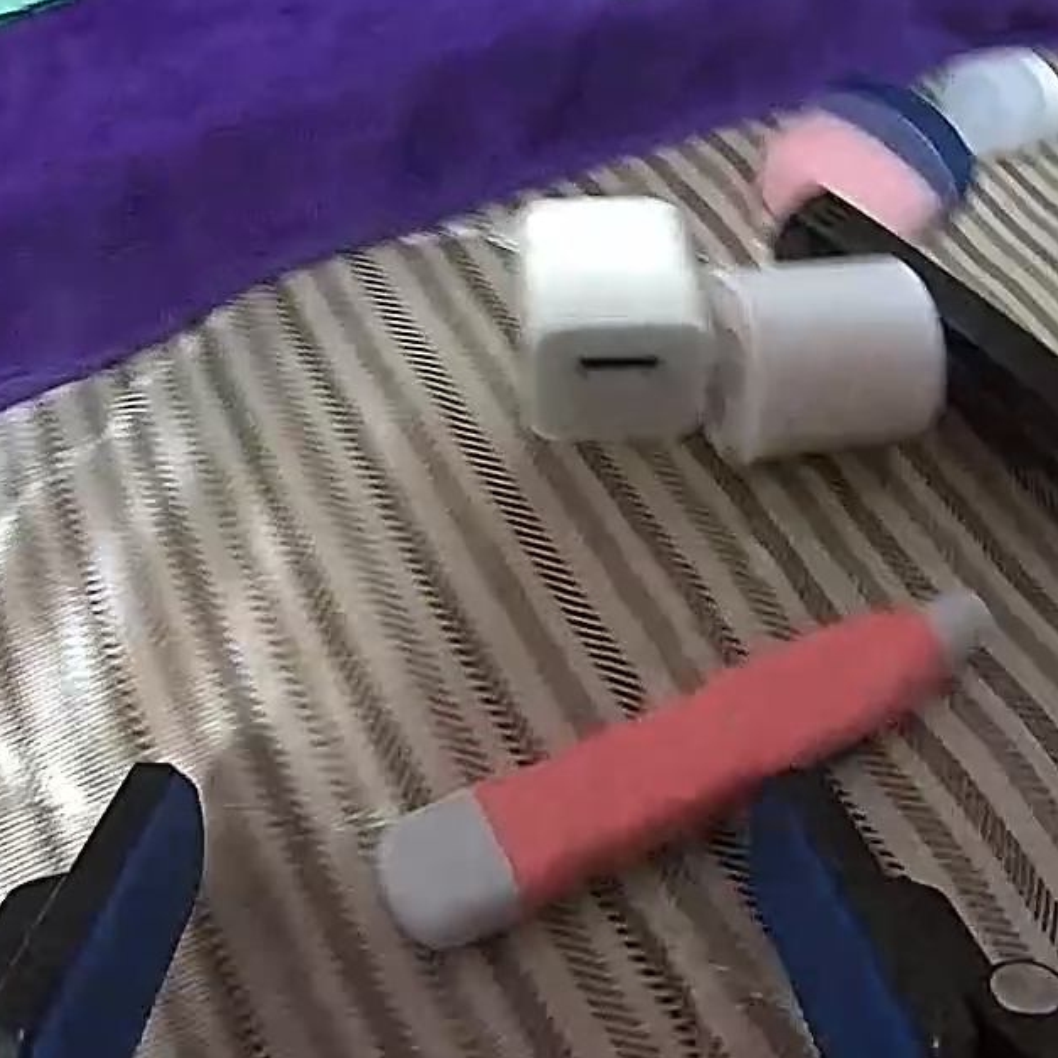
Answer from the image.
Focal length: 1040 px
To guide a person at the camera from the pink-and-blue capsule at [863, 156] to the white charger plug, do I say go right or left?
Left.
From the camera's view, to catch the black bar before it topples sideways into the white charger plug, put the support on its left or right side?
Left.
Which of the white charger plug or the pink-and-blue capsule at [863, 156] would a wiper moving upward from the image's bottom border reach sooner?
The white charger plug.
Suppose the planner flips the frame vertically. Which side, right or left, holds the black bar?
Right.
